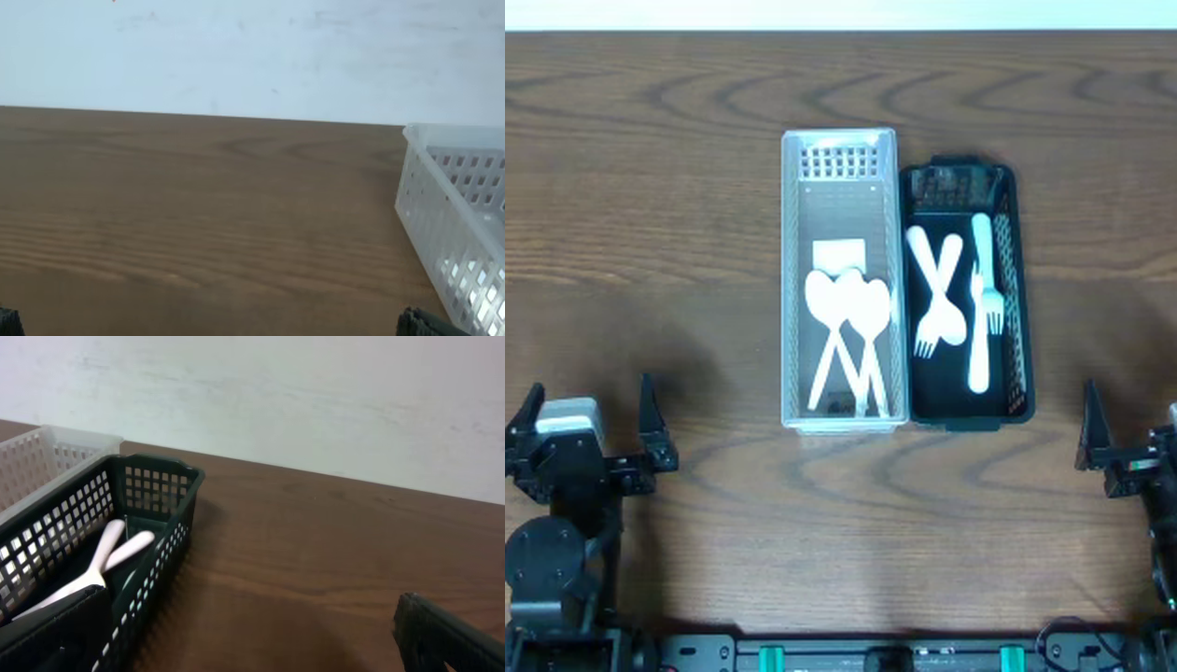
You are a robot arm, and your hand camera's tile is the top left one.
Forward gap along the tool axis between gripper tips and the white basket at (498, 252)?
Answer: About 129 mm
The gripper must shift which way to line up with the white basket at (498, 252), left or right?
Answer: Right
